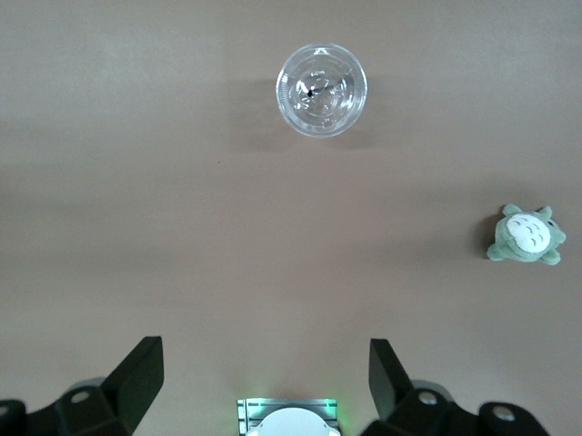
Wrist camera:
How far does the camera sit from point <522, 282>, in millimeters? It's 601 millimeters away.
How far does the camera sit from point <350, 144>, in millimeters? It's 538 millimeters away.
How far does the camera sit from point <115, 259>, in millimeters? It's 600 millimeters away.
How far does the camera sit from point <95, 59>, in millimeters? It's 507 millimeters away.
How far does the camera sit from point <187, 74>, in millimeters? It's 511 millimeters away.
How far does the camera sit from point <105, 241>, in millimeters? It's 591 millimeters away.
